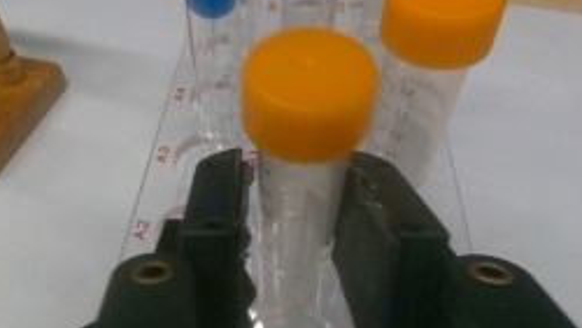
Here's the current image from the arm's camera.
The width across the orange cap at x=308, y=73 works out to 17 mm.
